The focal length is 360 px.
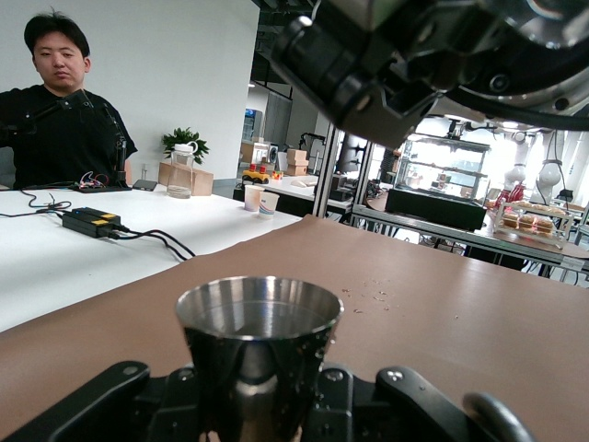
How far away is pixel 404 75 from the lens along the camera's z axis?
0.192 meters

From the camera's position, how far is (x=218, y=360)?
96 millimetres

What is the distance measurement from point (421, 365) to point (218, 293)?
45.2cm

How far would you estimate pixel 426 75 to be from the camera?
19.0 cm

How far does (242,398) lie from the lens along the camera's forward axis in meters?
0.097

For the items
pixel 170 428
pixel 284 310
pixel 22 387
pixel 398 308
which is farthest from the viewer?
pixel 398 308

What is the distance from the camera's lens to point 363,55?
0.541 feet

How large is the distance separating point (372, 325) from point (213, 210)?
790 mm

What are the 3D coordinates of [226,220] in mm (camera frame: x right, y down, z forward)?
(-223, -14, 1131)

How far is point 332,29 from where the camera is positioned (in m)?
0.166

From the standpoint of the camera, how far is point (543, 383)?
1.671ft

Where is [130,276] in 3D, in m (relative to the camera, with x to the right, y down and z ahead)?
(-0.295, 0.091, 0.626)

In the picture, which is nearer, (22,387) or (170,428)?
(170,428)

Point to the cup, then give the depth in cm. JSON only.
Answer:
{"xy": [259, 322], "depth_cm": 13.6}

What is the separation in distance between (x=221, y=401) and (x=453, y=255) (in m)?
1.213

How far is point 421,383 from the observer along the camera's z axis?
0.339ft

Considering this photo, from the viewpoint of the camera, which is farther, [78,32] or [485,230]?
[485,230]

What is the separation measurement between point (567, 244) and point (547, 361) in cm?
167.0
